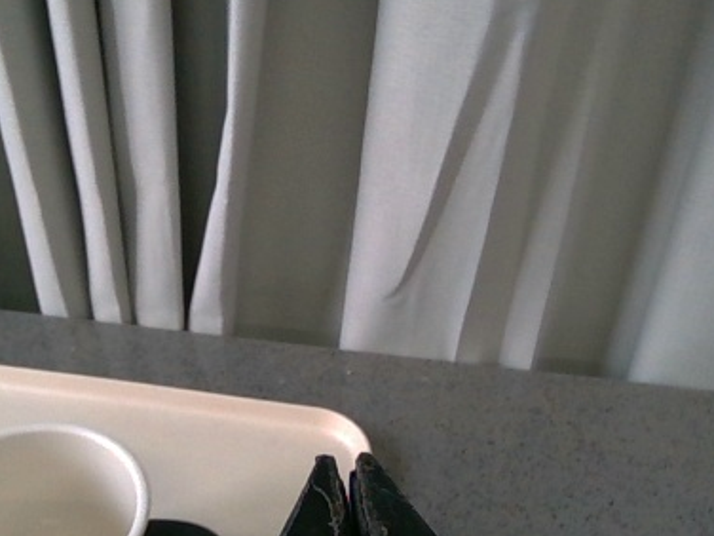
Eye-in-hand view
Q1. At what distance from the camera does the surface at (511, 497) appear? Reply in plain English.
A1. Approximately 40.7 centimeters.

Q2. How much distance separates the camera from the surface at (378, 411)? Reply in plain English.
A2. Maybe 45.5 centimeters.

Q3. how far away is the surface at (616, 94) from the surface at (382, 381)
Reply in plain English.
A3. approx 21.2 centimeters

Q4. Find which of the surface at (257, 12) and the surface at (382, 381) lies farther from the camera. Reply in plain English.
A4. Farther: the surface at (382, 381)

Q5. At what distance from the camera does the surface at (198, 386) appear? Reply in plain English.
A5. Roughly 46.3 centimeters from the viewpoint.

